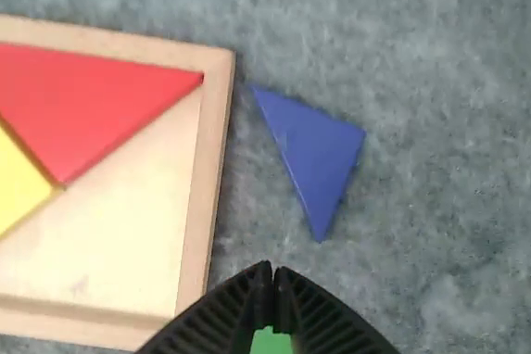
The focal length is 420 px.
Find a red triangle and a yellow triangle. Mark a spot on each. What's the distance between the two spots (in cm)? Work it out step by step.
Red triangle: pixel (84, 99), depth ≈ 16.0 cm
Yellow triangle: pixel (18, 183), depth ≈ 16.3 cm
Gap across the image ≈ 4.1 cm
Depth gap = 16.3 - 16.0 = 0.3 cm
Distance = sqrt(gap across the image^2 + depth gap^2) = sqrt(4.1^2 + 0.3^2) = 4.1 cm
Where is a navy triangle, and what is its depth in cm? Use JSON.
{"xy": [315, 165], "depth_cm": 16.3}
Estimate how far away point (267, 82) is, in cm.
16.8
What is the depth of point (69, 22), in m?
0.168
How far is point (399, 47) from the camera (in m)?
0.166
